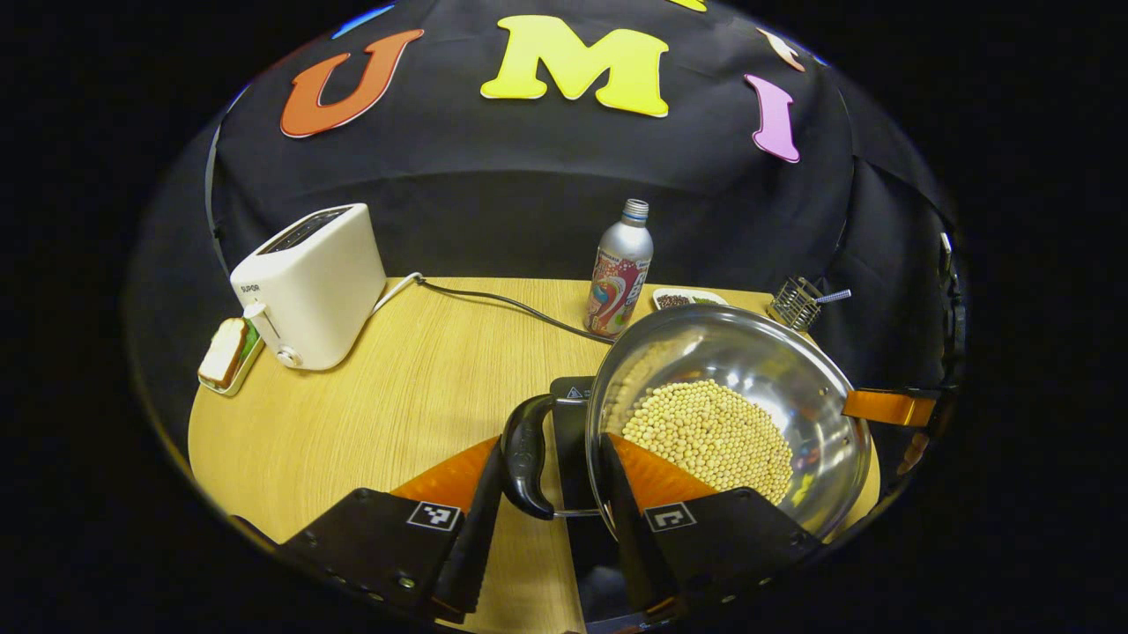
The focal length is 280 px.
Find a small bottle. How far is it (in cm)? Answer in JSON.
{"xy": [624, 254], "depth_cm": 27.0}
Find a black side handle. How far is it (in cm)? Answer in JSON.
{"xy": [523, 438], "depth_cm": 12.6}
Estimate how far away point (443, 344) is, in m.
0.31
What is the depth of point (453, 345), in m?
0.31
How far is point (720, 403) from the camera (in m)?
0.22
